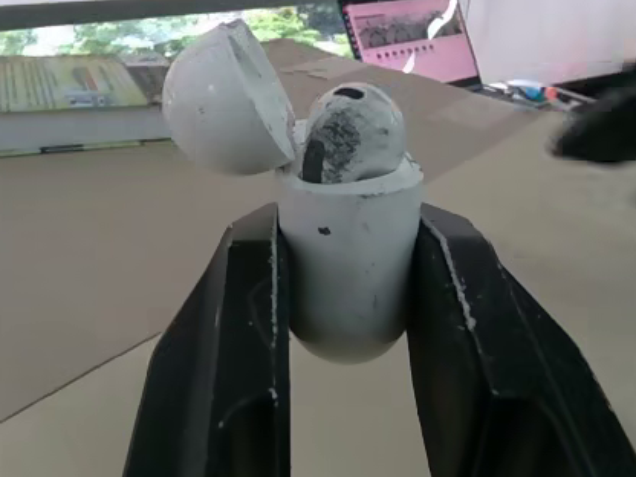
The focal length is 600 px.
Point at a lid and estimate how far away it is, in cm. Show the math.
Position in the image: (227, 109)
Edge pixels: (193, 44), (257, 172)
Apparent size = sqrt((257 - 193)**2 + (172 - 44)**2) = 143 px
Real size ~ 1.9 cm
Depth = focal length * real size / apparent size = 600 * 1.9 / 143 = 8.0 cm
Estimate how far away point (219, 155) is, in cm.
8.1
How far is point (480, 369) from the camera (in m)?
0.062
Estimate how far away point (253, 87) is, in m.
0.078
